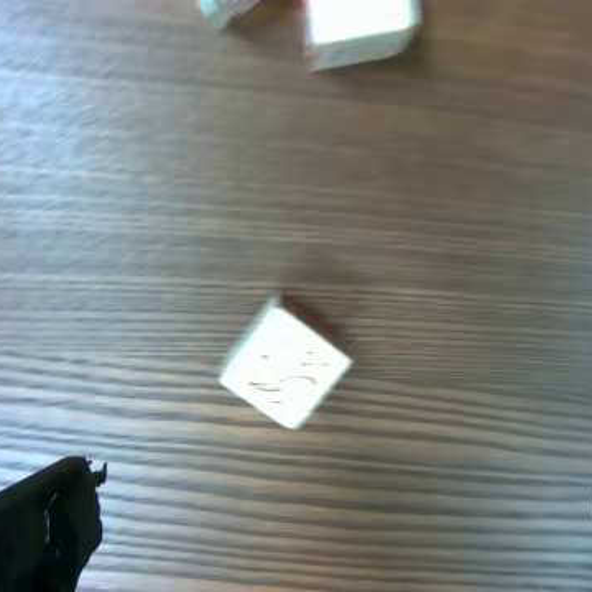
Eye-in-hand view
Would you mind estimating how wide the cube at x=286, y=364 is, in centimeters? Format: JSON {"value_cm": 3.3}
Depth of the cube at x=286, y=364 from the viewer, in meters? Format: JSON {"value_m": 0.168}
